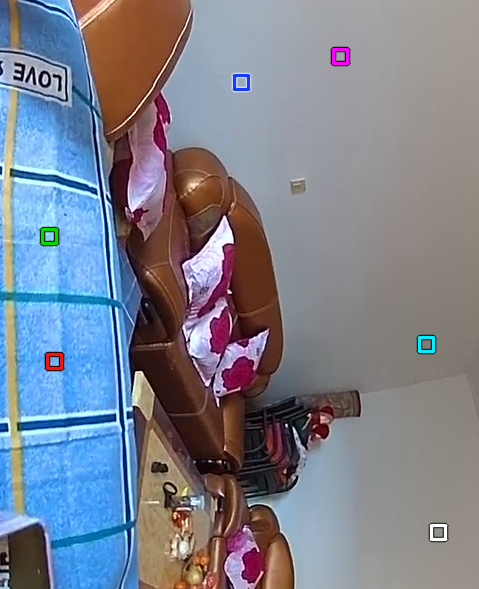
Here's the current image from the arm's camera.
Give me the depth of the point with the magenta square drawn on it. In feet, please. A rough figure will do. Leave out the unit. 7
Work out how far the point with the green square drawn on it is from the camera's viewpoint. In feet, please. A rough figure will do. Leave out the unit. 1
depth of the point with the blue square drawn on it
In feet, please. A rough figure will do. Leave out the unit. 7
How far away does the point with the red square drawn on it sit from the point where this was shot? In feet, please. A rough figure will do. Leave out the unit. 1
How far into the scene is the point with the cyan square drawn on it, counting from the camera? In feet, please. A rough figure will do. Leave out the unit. 13
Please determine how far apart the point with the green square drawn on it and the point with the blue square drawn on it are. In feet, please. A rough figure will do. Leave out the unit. 7
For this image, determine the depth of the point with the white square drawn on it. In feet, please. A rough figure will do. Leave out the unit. 12
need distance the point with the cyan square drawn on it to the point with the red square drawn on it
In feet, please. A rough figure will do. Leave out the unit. 14
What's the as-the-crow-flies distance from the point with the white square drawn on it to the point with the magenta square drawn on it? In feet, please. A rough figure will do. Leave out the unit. 13
